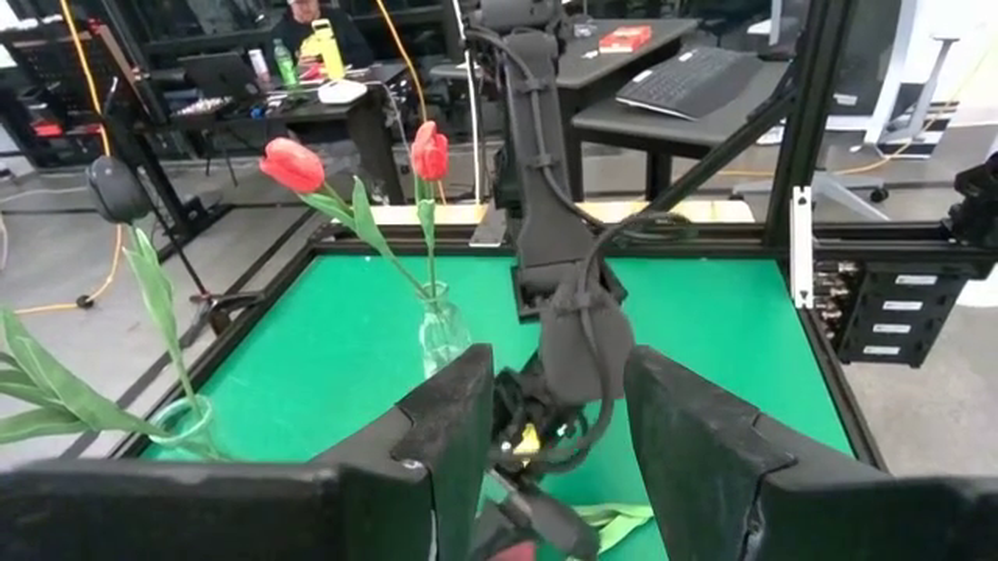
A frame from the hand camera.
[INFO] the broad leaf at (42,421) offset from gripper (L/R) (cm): left by 29
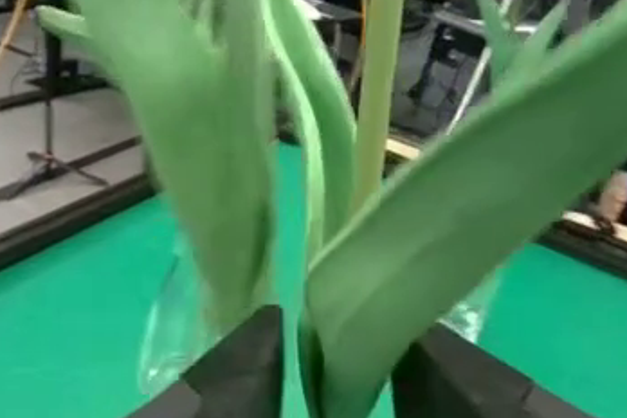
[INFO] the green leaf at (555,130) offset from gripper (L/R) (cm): right by 2
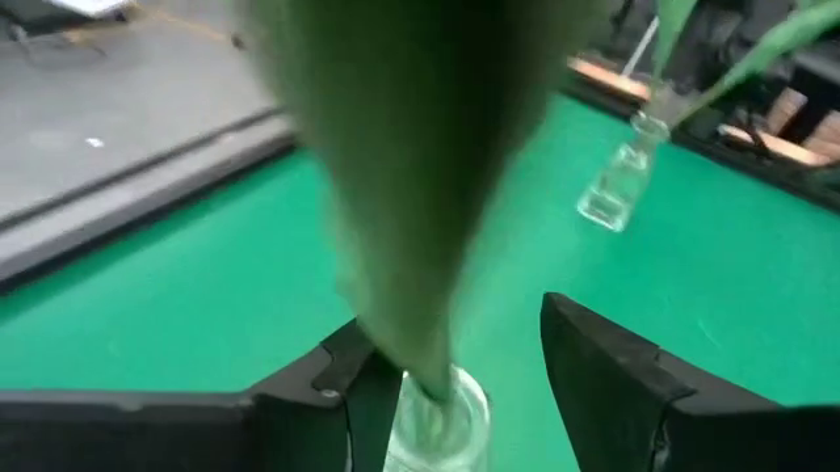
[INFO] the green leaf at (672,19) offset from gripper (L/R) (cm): right by 17
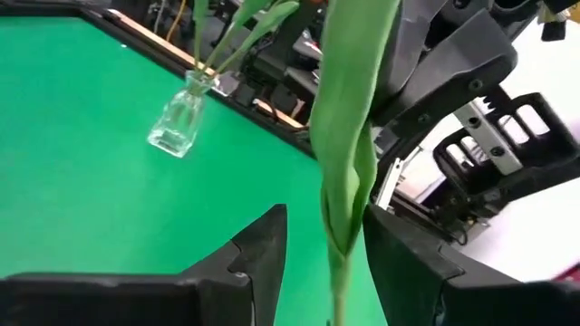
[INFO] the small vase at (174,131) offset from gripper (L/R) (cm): left by 17
